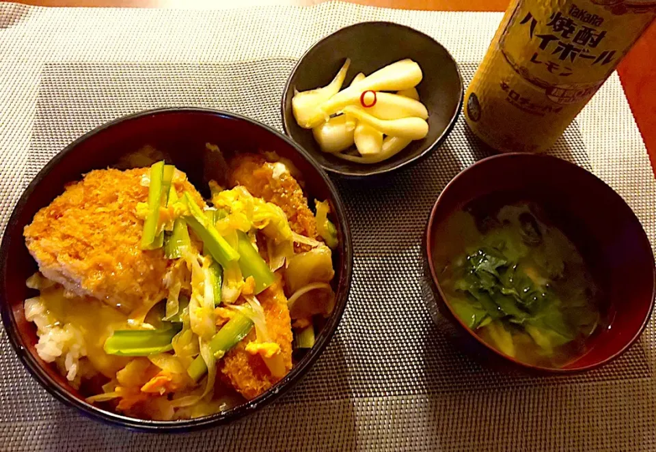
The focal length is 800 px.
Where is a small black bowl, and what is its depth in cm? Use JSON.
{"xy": [369, 60], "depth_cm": 48.5}
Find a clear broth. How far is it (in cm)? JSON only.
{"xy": [534, 263], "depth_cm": 42.3}
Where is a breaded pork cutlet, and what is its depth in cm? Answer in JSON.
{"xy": [102, 239], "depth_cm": 35.5}
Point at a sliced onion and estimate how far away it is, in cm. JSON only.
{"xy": [305, 291], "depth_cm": 37.4}
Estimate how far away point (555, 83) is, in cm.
42.2
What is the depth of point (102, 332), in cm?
35.3
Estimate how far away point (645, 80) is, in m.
0.516
